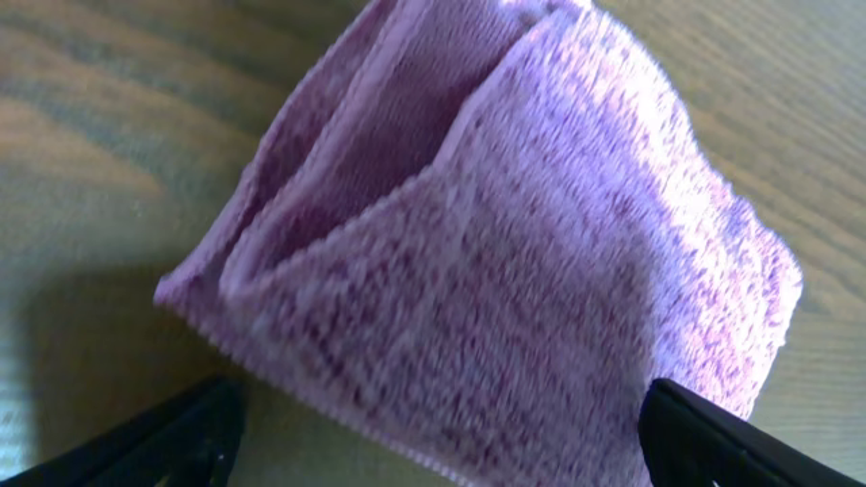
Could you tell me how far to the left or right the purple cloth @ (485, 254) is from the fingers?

About 0.01 m right.

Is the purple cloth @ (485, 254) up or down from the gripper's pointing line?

Go up.

